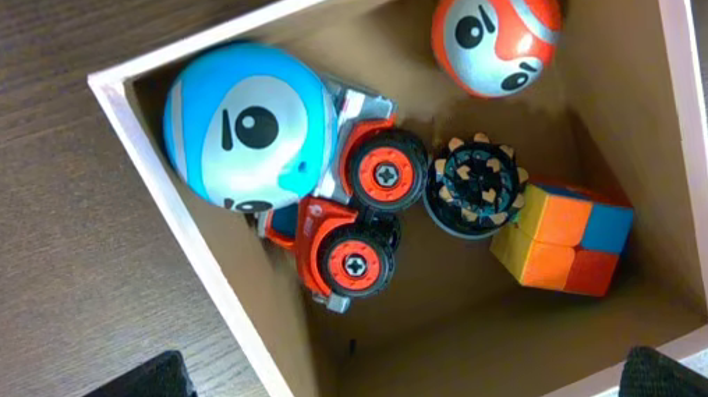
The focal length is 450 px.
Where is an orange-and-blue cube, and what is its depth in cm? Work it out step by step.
Position in the image: (563, 236)
Edges: (511, 221), (618, 260)
Size in pixels = √((618 - 511)² + (260 - 221)²) = 114 px
Physical size ≈ 5.8 cm
Depth = focal length × physical size / size in pixels = 450 × 5.8 / 114 = 22.9 cm
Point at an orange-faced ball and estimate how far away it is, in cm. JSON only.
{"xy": [496, 27], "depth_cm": 18.7}
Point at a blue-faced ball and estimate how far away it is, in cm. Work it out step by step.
Position in the image: (250, 124)
Edges: (236, 211), (260, 45)
Size in pixels = √((260 - 236)² + (211 - 45)²) = 168 px
Physical size ≈ 5.6 cm
Depth = focal length × physical size / size in pixels = 450 × 5.6 / 168 = 15.0 cm
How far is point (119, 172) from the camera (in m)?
0.236
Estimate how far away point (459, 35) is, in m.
0.193
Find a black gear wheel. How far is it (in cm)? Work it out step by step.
Position in the image: (475, 183)
Edges: (451, 234), (497, 143)
Size in pixels = √((497 - 451)² + (234 - 143)²) = 102 px
Physical size ≈ 5.3 cm
Depth = focal length × physical size / size in pixels = 450 × 5.3 / 102 = 23.4 cm
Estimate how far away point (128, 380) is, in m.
0.078
